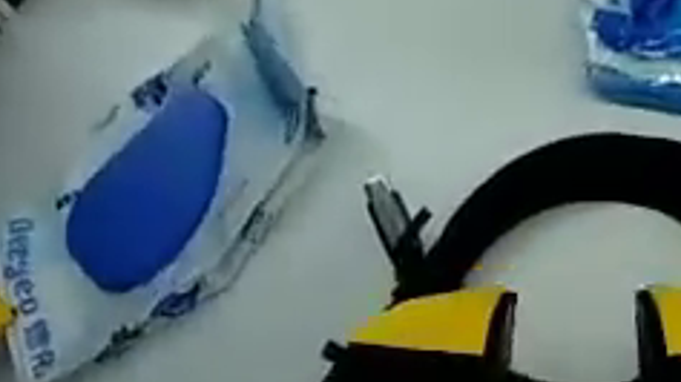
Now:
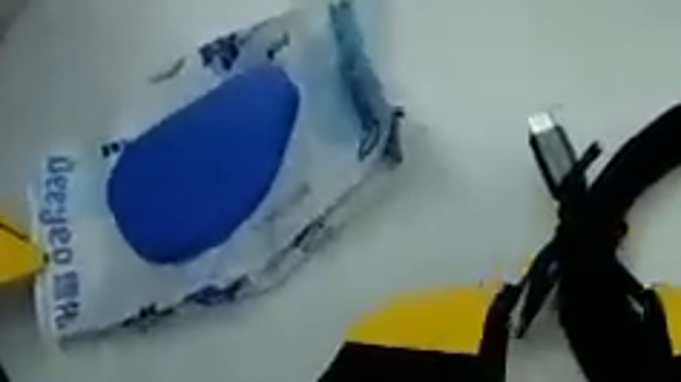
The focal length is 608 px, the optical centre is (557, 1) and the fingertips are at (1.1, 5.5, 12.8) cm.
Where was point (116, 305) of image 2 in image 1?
[87, 344]
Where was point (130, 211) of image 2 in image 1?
[89, 249]
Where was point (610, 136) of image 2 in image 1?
[461, 190]
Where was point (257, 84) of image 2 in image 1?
[187, 111]
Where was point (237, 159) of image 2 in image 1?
[177, 181]
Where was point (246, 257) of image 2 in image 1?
[201, 258]
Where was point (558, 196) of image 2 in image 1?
[395, 259]
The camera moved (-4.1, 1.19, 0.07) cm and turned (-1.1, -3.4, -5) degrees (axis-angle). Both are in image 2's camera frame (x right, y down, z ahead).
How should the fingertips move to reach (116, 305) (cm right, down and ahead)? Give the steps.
Match in image 1: (87, 344)
Lens distortion: too large to triangulate
Depth by eye ≈ 17.0 cm
Right of the camera ≈ -17.4 cm
Down from the camera ≈ 12.0 cm
From the fingertips = (right, down, depth) - fingertips = (-17.4, 12.0, 17.0) - (1.1, 5.5, 12.8) = (-18.5, 6.5, 4.2) cm
Would the fingertips close on that exact spot? no
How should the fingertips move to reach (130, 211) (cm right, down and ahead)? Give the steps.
Match in image 1: (89, 249)
Lens distortion: too large to triangulate
Depth by eye ≈ 20.1 cm
Right of the camera ≈ -18.2 cm
Down from the camera ≈ 9.0 cm
From the fingertips = (right, down, depth) - fingertips = (-18.2, 9.0, 20.1) - (1.1, 5.5, 12.8) = (-19.3, 3.5, 7.3) cm
Would the fingertips close on that exact spot? no
